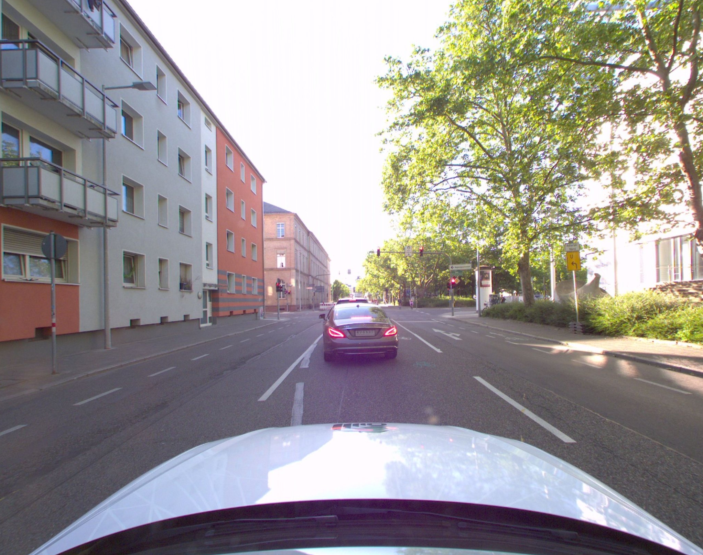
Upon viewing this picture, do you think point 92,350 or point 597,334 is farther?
point 597,334

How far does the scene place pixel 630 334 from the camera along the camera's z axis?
34.9 feet

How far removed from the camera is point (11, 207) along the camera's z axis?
324 inches

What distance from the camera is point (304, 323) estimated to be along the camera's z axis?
23013 millimetres

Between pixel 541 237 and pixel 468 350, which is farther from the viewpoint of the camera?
pixel 541 237

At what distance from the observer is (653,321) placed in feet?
32.5

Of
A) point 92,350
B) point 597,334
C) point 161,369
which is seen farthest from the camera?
point 597,334

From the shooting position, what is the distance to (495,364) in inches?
296

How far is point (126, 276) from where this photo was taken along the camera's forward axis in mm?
12844

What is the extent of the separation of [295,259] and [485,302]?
87.9 ft

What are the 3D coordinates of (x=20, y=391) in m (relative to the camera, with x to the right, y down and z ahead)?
(-6.27, 2.15, 6.28)

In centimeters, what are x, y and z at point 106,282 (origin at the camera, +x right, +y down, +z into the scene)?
(-807, 19, 1107)

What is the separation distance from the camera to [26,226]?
8.76 meters

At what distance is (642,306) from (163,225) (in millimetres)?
18779

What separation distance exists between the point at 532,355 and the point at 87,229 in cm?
1345

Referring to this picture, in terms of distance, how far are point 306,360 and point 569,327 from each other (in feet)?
38.8

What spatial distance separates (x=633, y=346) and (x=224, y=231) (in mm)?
20761

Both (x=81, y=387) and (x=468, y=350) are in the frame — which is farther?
(x=468, y=350)

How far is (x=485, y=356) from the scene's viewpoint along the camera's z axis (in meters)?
8.58

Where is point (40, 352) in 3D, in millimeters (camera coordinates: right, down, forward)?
(-8441, 2021, 9037)

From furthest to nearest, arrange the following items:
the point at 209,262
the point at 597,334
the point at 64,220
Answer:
the point at 209,262 → the point at 597,334 → the point at 64,220

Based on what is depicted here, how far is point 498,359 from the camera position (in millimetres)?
8002

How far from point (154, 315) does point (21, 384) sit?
23.9ft
